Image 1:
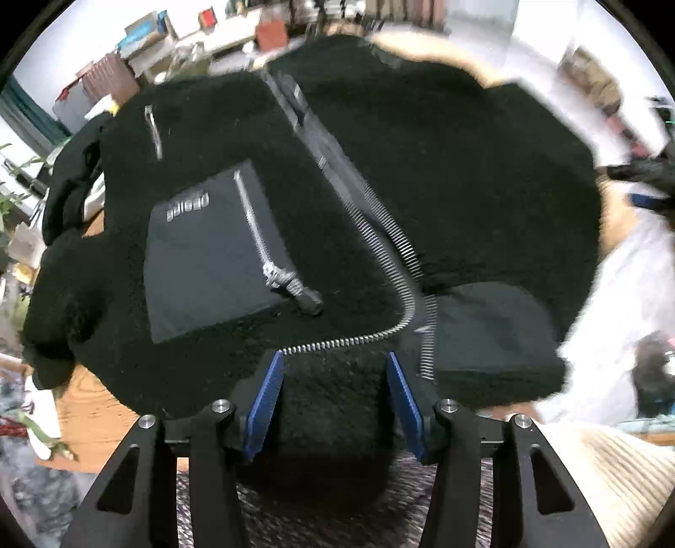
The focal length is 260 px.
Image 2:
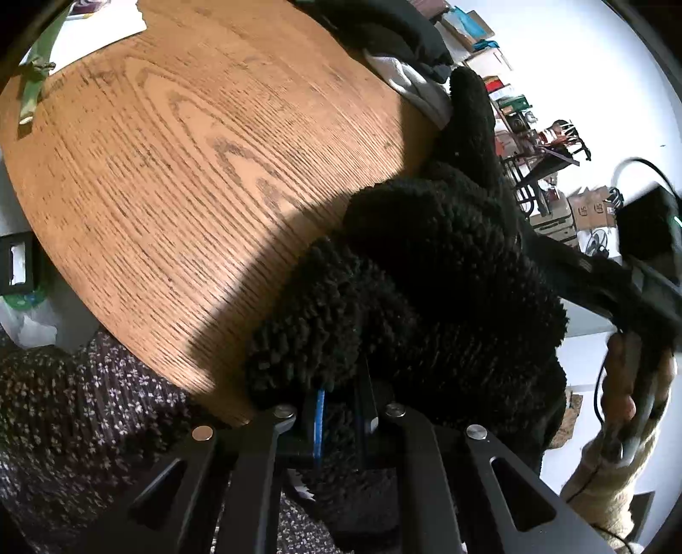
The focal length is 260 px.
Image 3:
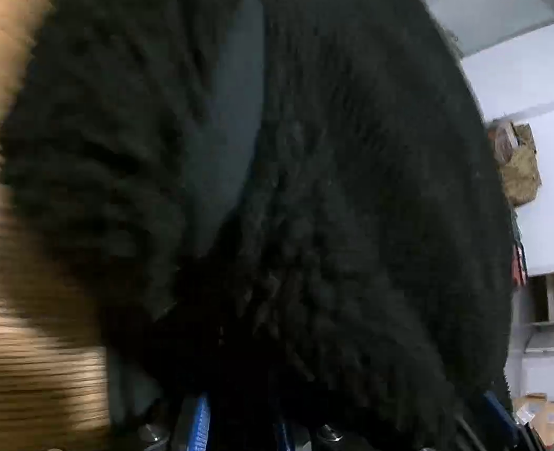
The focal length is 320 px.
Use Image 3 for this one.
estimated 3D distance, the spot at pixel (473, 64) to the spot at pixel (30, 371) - 157 inches
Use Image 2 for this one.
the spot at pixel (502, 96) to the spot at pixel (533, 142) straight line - 22 inches
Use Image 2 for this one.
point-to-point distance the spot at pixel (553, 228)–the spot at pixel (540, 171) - 35 inches
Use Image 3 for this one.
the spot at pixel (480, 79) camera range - 106 inches
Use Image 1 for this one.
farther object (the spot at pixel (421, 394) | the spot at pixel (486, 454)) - The spot at pixel (421, 394)
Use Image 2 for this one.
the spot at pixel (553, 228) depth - 78 inches
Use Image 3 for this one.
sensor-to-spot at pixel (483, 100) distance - 106 inches
